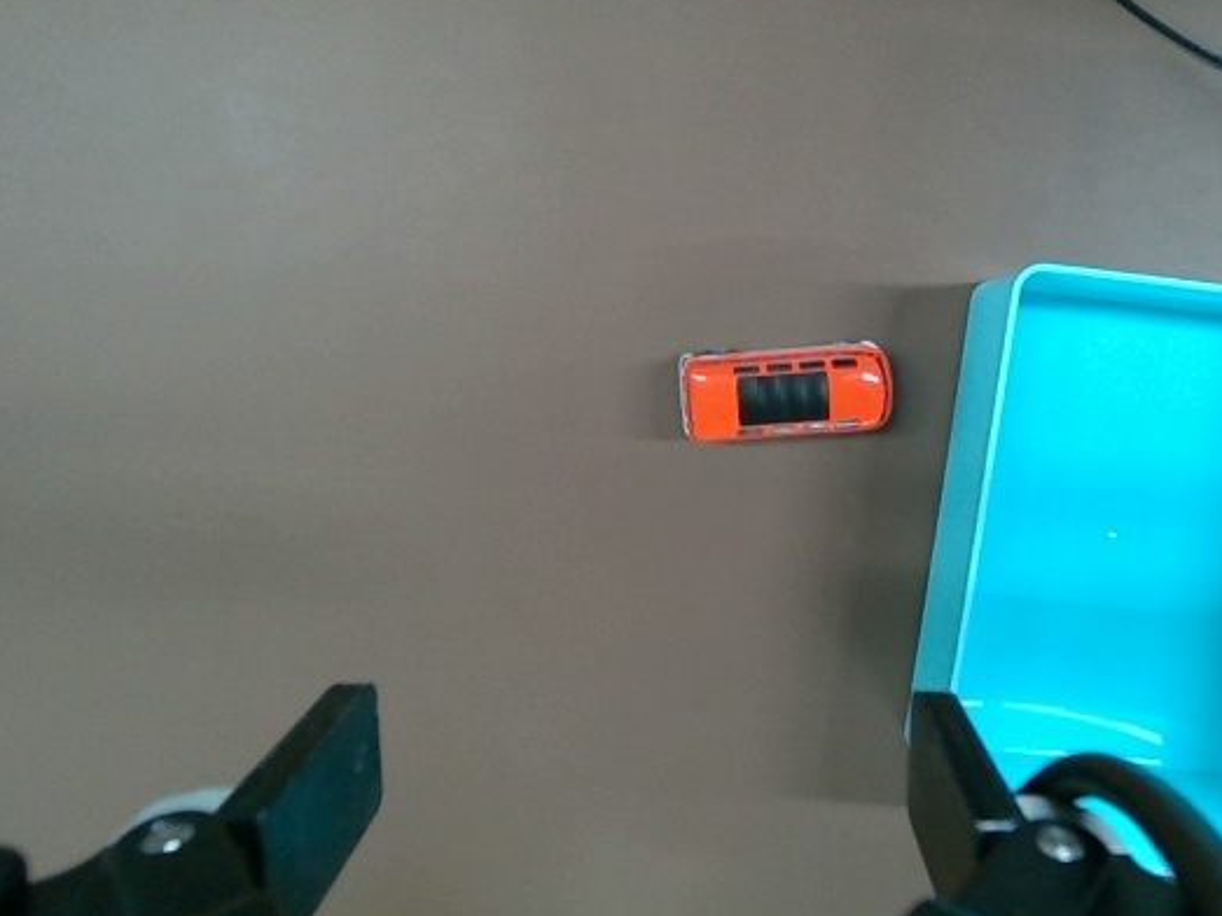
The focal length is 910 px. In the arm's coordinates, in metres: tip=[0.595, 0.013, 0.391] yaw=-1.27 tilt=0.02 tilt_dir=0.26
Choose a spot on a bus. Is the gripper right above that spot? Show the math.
Bus: pixel (786, 396)
Going straight down, the gripper lands at: (686, 428)
Gap right in the image ≈ 0.055 m
Gap up in the image ≈ 0.020 m
Image right, in the arm's axes = (cos(yaw), sin(yaw)) = (cos(-1.27), sin(-1.27)) = (0.296, -0.955)
Image up, in the arm's axes = (-sin(yaw), cos(yaw)) = (0.955, 0.296)
Move = gap right · image right + gap up · image up = 0.055 · (0.296, -0.955) + 0.020 · (0.955, 0.296) = (0.035, -0.047) m
New position = tip + move = (0.595, 0.013) + (0.035, -0.047) = (0.630, -0.034) m
Distance to move = √(0.035² + (-0.047)²) = 0.059 m
Lined up (within 0.02 m)? 0.059 ≥ 0.02, so no
